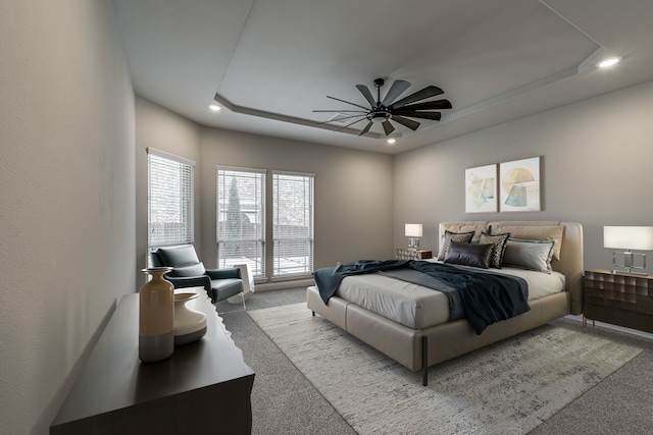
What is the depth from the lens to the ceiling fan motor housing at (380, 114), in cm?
339.7
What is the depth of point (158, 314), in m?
1.128
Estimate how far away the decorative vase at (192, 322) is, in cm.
129.6
